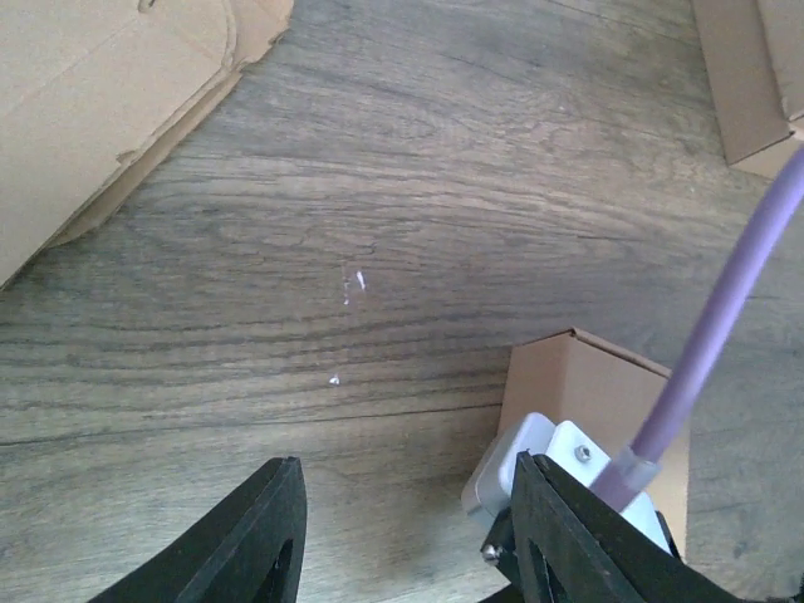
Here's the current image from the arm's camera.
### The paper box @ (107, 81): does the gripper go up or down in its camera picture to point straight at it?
up

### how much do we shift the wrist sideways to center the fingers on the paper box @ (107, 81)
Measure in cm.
left: 15.6 cm

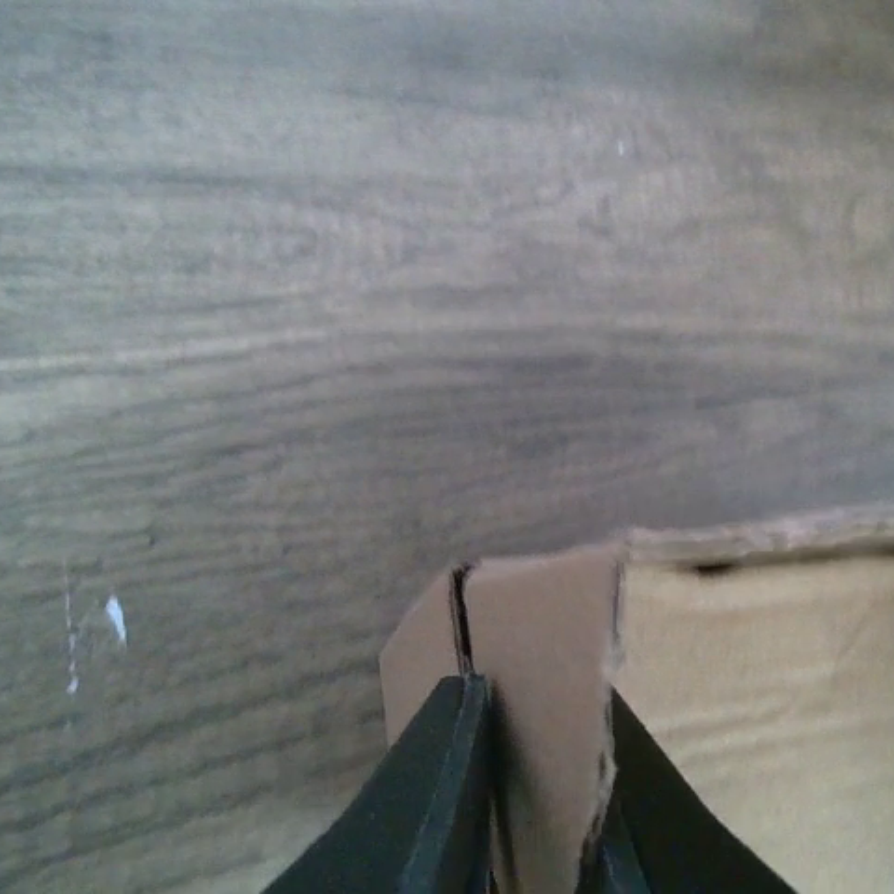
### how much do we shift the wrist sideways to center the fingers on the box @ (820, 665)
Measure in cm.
right: 5.4 cm

